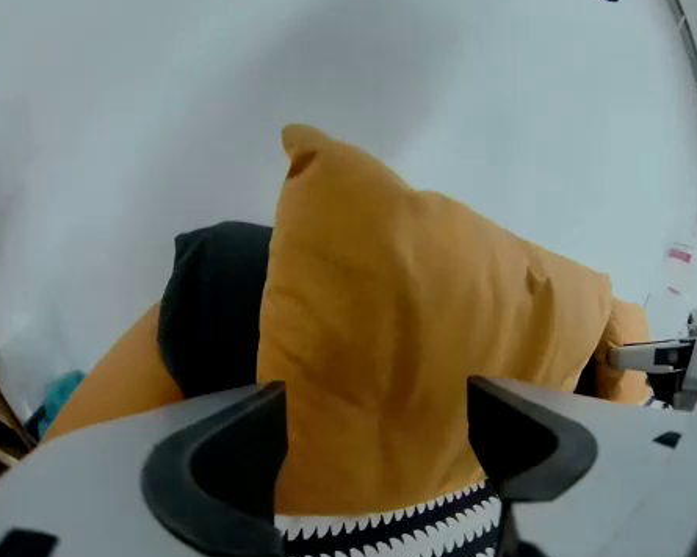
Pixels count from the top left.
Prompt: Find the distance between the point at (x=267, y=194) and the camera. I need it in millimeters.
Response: 291 mm from the camera.

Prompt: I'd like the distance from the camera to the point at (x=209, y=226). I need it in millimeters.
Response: It's 291 mm away.

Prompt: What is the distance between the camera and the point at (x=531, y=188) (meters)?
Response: About 0.358 m from the camera.

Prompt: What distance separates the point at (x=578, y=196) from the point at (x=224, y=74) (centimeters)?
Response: The distance is about 72.5 cm.

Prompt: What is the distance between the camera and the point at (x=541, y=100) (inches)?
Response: 11.4 in.

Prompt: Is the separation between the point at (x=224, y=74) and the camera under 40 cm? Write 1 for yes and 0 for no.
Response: 1

